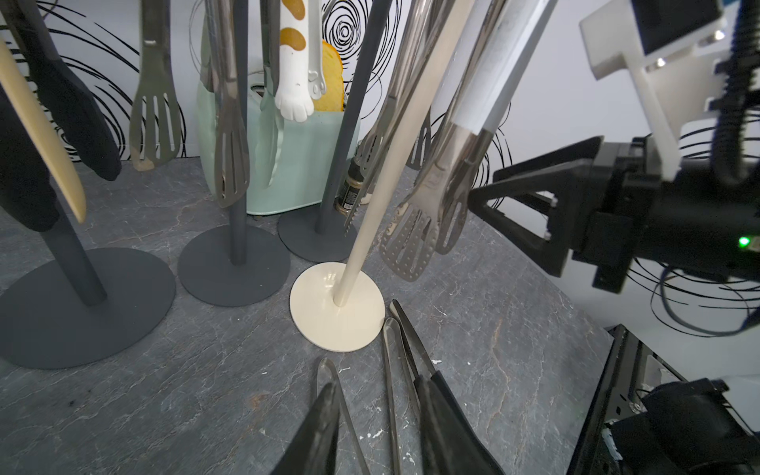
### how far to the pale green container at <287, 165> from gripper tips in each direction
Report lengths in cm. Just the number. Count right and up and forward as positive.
[-13.6, 0.1, 34.5]

